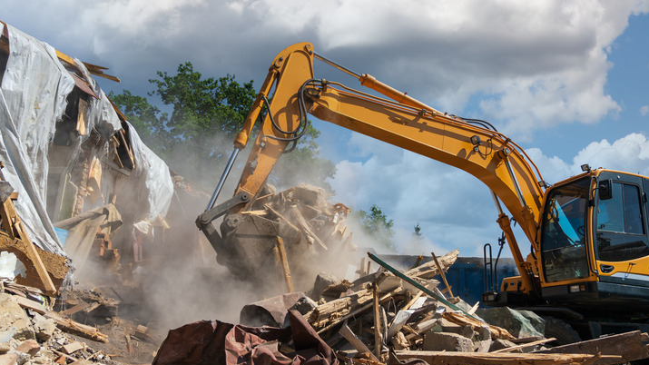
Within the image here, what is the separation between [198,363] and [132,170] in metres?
8.80

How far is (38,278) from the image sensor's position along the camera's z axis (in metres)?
6.50

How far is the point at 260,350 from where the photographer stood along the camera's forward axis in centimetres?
459

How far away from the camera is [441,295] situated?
6764 mm

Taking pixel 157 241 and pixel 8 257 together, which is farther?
pixel 157 241

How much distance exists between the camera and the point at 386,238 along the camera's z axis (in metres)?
27.6

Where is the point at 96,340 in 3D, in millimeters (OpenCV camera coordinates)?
(-2715, 1876, 6206)

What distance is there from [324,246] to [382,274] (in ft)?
10.3

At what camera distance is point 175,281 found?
9.08 metres

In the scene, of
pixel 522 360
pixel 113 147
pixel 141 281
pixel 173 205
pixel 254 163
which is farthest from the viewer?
pixel 173 205

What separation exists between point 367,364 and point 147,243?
9.37m

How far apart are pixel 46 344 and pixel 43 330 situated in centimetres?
13

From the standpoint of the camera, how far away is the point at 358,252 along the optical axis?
11.6m

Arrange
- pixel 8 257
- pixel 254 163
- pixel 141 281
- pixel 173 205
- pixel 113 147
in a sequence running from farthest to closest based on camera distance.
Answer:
1. pixel 173 205
2. pixel 113 147
3. pixel 141 281
4. pixel 254 163
5. pixel 8 257

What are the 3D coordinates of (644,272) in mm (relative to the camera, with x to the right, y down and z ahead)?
(4239, 1198, 6790)

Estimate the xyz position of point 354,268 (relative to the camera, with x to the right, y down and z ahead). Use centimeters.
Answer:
(60, 171, 1028)

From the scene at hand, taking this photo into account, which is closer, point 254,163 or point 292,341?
point 292,341

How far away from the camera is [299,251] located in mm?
8535

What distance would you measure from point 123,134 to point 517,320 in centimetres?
955

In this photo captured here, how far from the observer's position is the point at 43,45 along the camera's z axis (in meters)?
8.63

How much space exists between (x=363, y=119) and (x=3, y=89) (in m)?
5.31

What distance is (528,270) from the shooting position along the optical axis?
8.02 meters

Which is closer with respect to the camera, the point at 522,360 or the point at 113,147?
the point at 522,360
